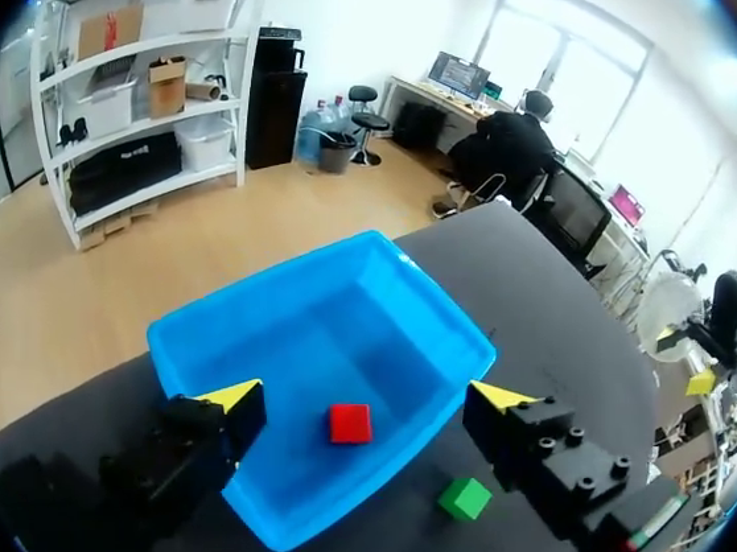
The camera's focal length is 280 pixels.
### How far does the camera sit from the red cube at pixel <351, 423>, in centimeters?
18.2 centimeters

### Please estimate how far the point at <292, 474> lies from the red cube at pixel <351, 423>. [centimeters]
6.7 centimeters

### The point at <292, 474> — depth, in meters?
0.169 meters

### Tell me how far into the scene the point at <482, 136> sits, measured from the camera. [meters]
1.521 meters

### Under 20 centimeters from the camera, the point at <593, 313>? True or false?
false

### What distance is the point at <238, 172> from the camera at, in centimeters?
147.7 centimeters

